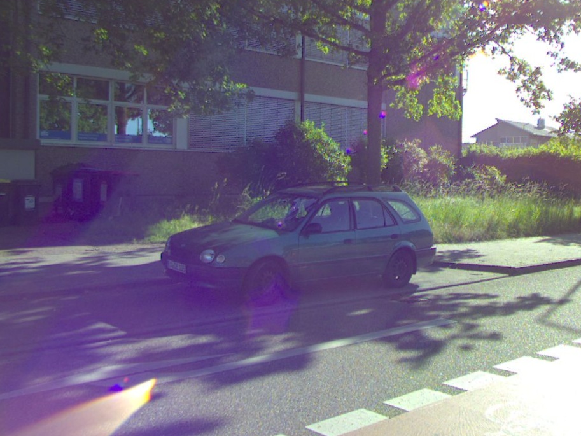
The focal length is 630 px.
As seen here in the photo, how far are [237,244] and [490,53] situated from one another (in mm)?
13374

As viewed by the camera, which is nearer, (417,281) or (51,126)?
(417,281)

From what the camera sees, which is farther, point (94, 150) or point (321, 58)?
point (321, 58)

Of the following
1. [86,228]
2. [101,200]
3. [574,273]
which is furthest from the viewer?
[101,200]

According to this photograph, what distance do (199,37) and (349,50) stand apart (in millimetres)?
8703

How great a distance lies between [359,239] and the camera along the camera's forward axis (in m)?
8.68

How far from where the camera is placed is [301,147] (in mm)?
17986

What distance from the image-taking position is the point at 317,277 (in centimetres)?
834

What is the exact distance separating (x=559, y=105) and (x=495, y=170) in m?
3.54

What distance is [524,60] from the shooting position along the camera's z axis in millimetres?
18040

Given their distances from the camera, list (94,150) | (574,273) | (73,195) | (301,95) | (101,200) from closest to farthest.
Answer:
(574,273) → (101,200) → (73,195) → (94,150) → (301,95)

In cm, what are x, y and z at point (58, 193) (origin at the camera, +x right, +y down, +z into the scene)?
(-646, -66, 1777)

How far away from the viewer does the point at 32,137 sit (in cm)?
1885

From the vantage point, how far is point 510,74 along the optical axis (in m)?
18.7

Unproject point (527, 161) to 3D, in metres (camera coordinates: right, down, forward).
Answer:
(10.84, -2.48, 28.50)

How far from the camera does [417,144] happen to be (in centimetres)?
2978

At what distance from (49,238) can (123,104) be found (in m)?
9.35

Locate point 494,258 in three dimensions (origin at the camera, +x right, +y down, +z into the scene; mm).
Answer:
(3777, 712, 11657)

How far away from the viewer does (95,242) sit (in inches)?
473

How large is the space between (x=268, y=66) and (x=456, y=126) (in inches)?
474

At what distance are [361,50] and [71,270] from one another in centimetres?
1038

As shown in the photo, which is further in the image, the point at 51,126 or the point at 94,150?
the point at 51,126

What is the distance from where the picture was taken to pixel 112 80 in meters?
20.4
